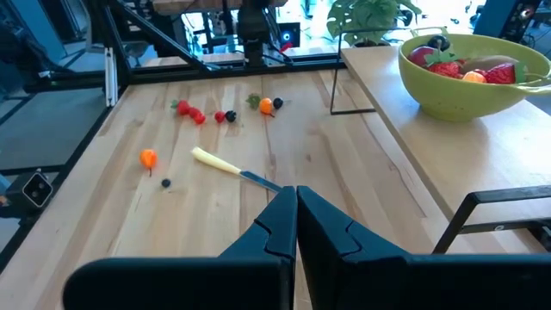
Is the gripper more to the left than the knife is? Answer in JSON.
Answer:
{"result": false}
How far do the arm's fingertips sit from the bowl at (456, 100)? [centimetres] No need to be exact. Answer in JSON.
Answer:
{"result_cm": 26}
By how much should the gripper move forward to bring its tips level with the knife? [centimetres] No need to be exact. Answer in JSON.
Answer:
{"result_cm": 38}
